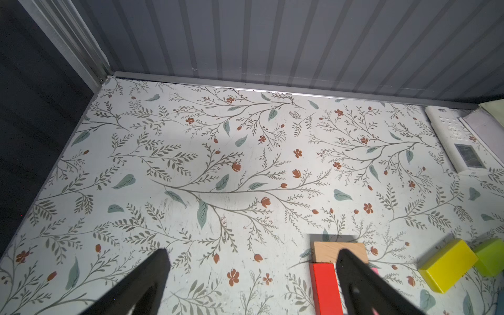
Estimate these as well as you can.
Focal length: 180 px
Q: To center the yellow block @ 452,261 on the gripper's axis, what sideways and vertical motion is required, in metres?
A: The gripper should go 0.288 metres to the right and 0.152 metres down.
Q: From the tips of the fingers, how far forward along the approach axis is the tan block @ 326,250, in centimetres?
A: Close to 10.1 centimetres.
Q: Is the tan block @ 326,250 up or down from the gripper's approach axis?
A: In gripper coordinates, pointing straight at the tan block @ 326,250 requires the gripper to move down.
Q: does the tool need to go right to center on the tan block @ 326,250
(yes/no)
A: Yes
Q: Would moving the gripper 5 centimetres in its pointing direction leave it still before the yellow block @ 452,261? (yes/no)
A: Yes
